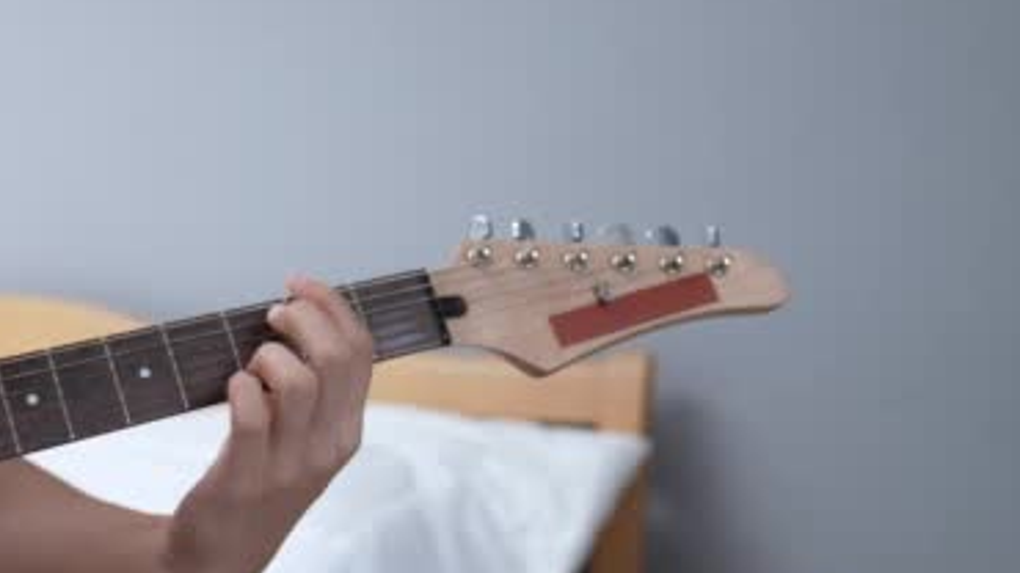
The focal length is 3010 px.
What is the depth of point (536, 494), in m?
2.357
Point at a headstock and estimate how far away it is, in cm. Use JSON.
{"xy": [591, 290], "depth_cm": 159.1}
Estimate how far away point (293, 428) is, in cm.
150.0
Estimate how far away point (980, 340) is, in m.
2.347
